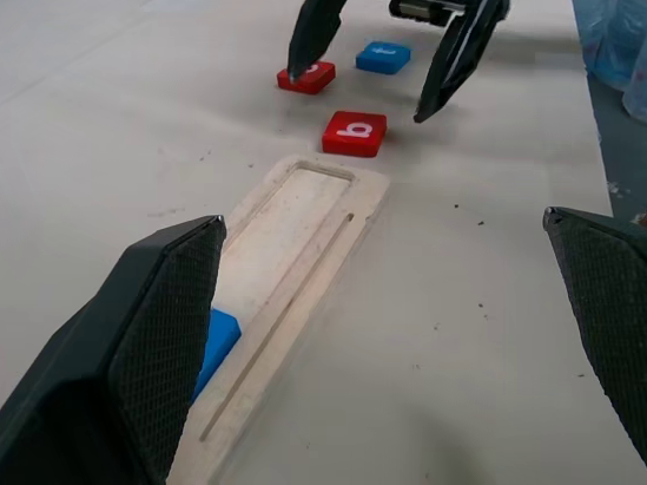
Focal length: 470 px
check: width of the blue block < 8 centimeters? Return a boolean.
True

